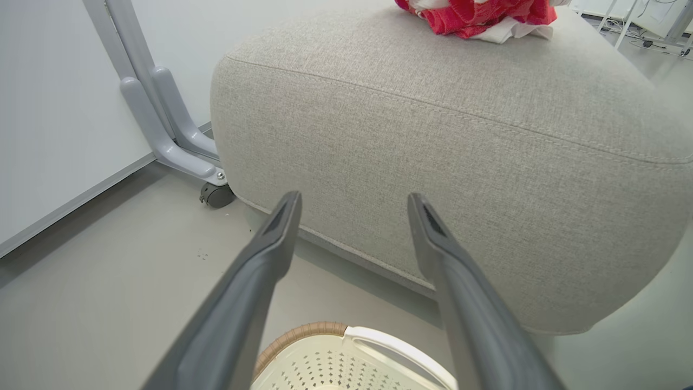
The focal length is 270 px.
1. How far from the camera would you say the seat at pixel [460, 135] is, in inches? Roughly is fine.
~9 inches
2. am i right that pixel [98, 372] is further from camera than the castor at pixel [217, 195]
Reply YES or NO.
NO
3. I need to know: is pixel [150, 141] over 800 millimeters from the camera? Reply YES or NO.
NO
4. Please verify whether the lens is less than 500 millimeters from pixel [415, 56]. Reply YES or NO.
YES
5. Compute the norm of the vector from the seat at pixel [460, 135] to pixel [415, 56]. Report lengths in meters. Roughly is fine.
~0.10 meters
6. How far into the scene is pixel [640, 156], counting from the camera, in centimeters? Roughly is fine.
~19 centimeters
